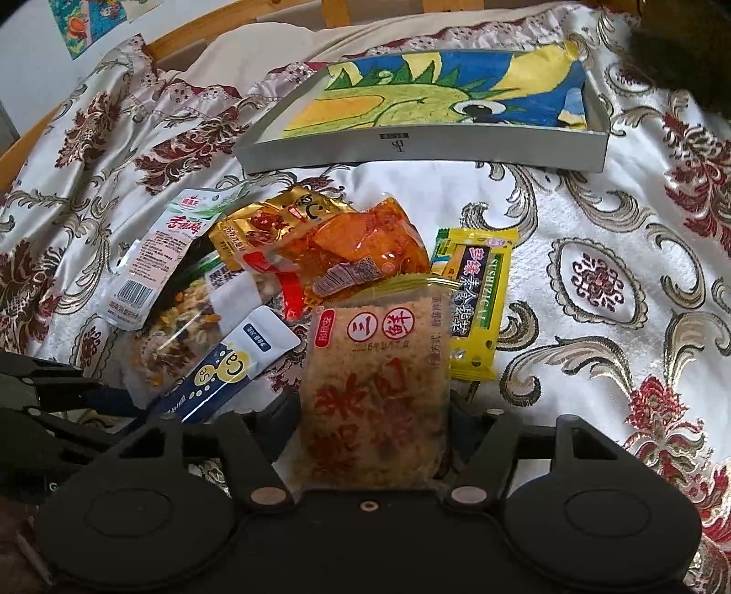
Can you tell me which is farther away, the yellow packet at pixel (476,292) or the point at (440,81)? -> The point at (440,81)
Can you tell me which is farther away, the cloth at pixel (617,229) or the point at (450,108)? -> The point at (450,108)
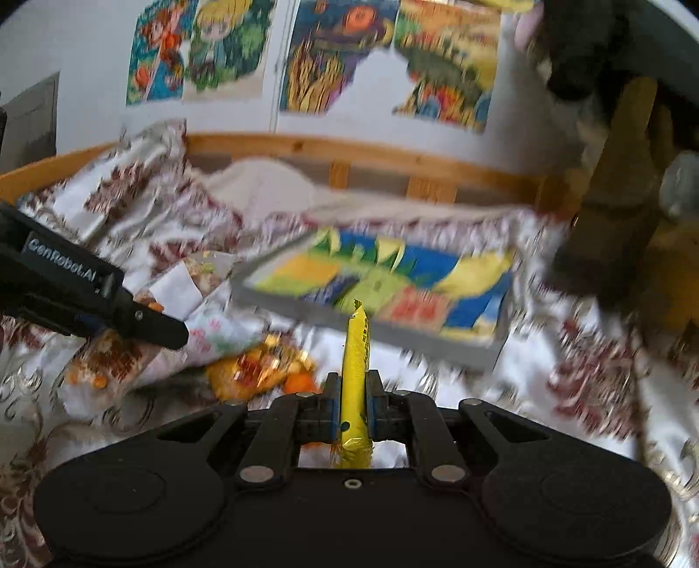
Can you tell me which is farther away, the point at (96,446) or the bedspread at pixel (568,372)? -> The bedspread at pixel (568,372)
Can you tell me which is farther away, the point at (460,107) or the point at (242,240)? -> The point at (460,107)
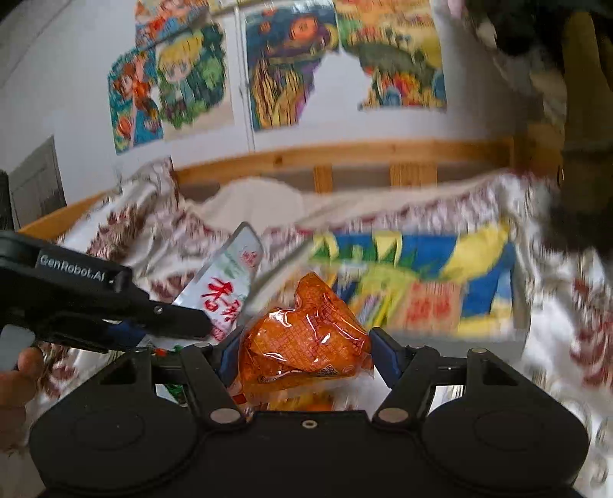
Can you tell me which is farther away, the wooden rail at pixel (345,153) or the orange snack packet at pixel (307,337)? -> The wooden rail
Can you tell me which is farther away, the point at (473,89) or the point at (410,302)? -> The point at (473,89)
